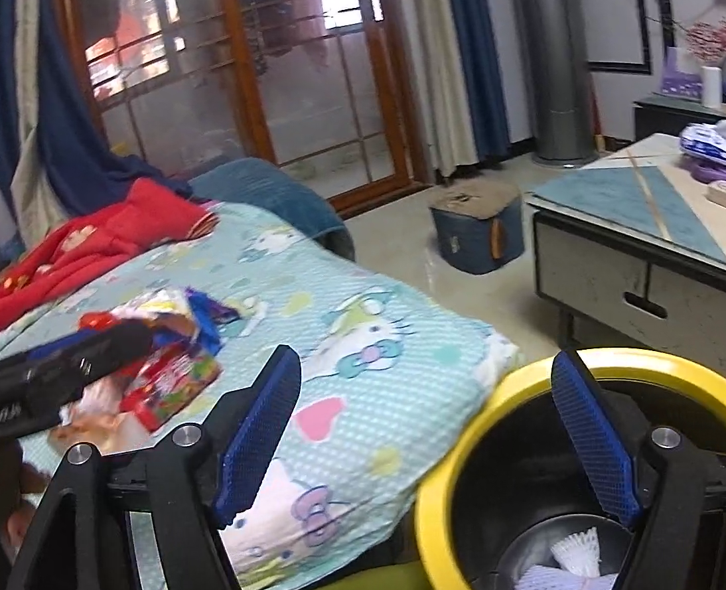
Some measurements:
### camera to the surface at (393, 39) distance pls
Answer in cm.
Roughly 187.5 cm.

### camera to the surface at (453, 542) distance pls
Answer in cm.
Roughly 23.5 cm.

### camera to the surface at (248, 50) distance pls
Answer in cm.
Roughly 163.4 cm.

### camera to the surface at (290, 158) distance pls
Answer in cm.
Roughly 202.3 cm.

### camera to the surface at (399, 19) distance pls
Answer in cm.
Roughly 176.0 cm.

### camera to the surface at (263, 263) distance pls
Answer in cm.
Roughly 49.7 cm.

